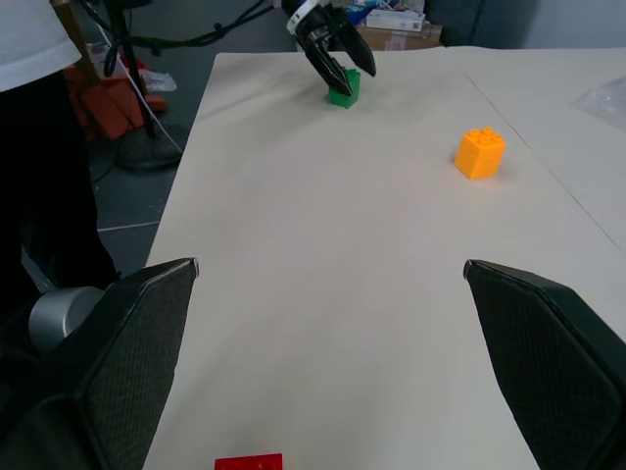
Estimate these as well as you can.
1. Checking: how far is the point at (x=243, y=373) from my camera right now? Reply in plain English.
9.3 inches from the camera.
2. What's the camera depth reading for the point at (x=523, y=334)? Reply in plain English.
That's 3.0 inches.
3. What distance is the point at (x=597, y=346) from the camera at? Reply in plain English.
It's roughly 2.4 inches from the lens.
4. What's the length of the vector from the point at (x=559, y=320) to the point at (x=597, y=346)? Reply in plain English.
~0.3 inches
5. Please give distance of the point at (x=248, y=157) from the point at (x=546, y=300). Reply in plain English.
I get 15.1 inches.
